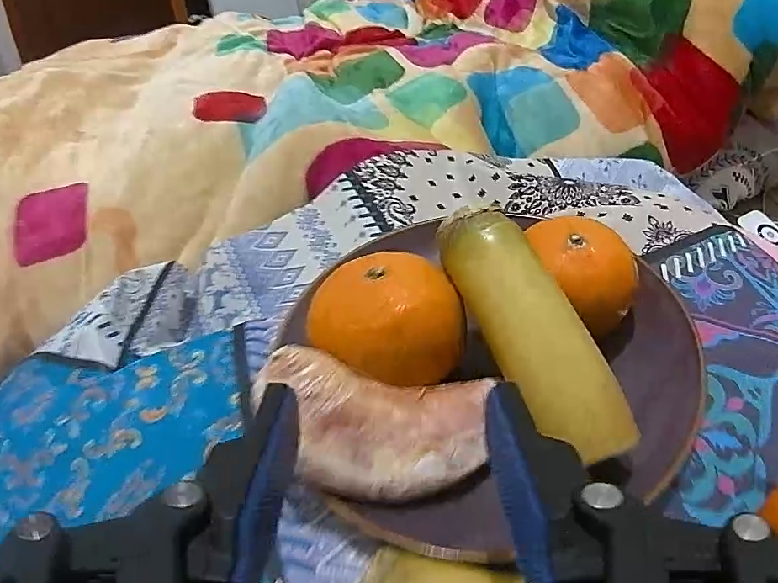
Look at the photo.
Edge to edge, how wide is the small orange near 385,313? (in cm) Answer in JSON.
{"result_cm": 6.3}

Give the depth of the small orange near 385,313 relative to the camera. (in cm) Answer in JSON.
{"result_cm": 19.4}

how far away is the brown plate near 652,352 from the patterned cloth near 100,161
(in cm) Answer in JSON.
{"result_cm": 51.2}

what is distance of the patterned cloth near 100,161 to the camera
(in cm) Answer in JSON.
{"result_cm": 46.5}

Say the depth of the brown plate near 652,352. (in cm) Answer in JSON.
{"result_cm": 21.6}

